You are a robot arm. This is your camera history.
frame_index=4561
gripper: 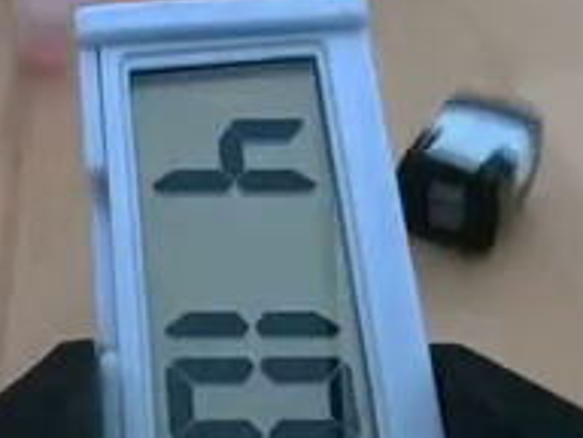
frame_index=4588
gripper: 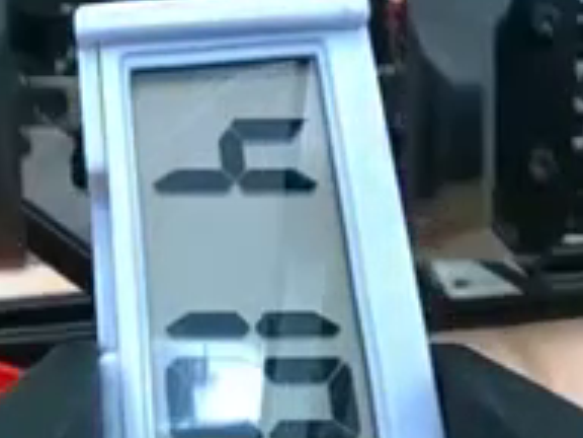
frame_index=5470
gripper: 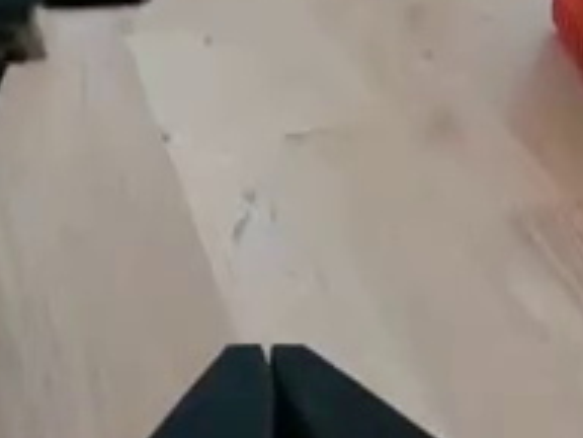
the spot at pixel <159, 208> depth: 35.6 centimetres
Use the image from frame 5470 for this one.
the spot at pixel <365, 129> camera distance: 40.9 centimetres
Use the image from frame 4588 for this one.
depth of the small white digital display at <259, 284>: 11.0 centimetres
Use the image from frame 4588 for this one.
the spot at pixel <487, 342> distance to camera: 57.8 centimetres
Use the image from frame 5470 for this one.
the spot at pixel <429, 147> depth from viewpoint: 40.2 centimetres
